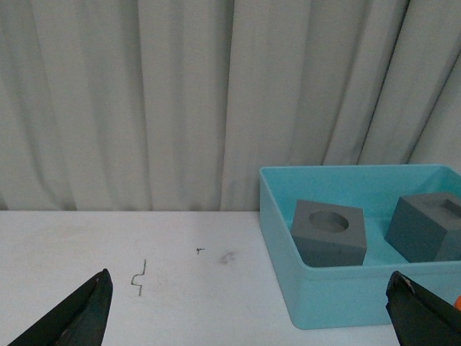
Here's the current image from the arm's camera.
Operator: Hey, is the blue box at (324, 296) within 28 inches of your fingertips right now?
Robot: Yes
Operator: Hey, is the square-recess cube at (435, 226) within 35 inches of your fingertips right now?
Robot: Yes
